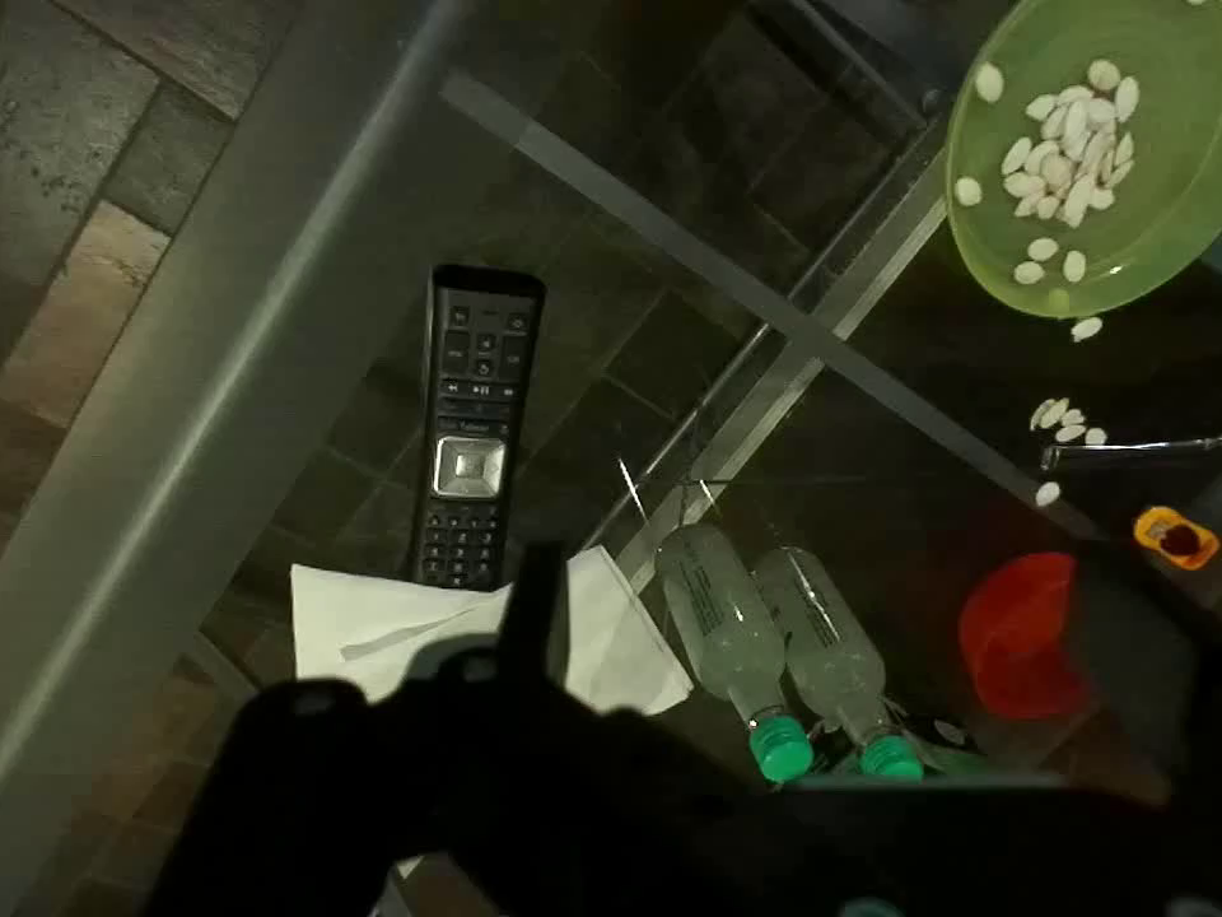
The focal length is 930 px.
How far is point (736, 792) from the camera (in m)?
0.087
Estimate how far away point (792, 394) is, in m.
0.534
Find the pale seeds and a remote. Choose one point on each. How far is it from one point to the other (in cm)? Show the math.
Pale seeds: pixel (1074, 140), depth: about 47.0 cm
Remote: pixel (474, 427), depth: about 45.3 cm
Gap in the image plane: about 33.2 cm
Depth gap = 47.0 - 45.3 = 1.7 cm
Distance = sqrt(gap in the image plane^2 + depth gap^2) = sqrt(33.2^2 + 1.7^2) = 33.2 cm
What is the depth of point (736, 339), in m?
0.509
